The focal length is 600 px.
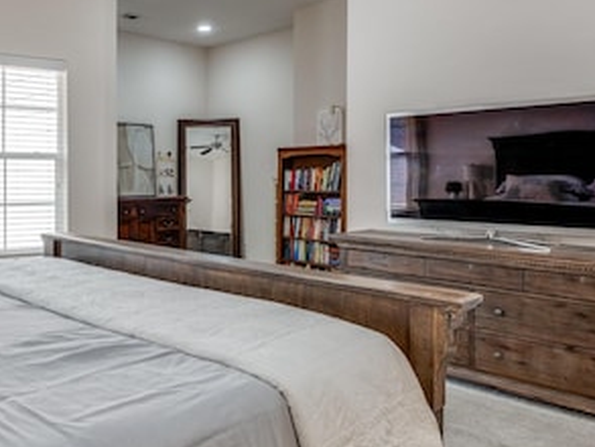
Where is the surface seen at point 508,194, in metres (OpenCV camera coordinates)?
(1.17, -0.19, 3.85)

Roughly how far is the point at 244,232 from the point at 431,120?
3.64 m

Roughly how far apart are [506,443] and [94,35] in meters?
3.64

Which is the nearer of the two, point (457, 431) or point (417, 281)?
point (457, 431)

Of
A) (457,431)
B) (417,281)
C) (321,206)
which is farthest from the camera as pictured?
(321,206)

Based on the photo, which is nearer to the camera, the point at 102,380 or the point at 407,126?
the point at 102,380

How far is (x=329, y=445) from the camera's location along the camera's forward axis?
142 centimetres

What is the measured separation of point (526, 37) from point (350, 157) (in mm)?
1404

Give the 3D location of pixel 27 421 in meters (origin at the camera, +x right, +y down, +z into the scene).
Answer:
(-0.52, 0.38, 1.10)

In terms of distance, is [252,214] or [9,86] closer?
[9,86]

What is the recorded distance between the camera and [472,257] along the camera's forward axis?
3589 mm

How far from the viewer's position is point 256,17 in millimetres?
6445

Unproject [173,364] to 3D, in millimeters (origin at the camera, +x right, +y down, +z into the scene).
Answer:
(-307, 341, 1452)

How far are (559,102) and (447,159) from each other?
0.69 metres

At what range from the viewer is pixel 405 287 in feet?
6.20

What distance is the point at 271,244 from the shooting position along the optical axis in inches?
281

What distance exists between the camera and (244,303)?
197 cm

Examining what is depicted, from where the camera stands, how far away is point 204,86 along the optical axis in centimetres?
770

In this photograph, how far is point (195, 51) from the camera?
7553 mm

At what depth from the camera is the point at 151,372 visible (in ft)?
4.57

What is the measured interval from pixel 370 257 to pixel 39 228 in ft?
7.75

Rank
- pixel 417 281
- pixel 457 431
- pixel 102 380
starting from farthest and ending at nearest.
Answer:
pixel 417 281 → pixel 457 431 → pixel 102 380

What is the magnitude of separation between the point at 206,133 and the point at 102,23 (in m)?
3.14
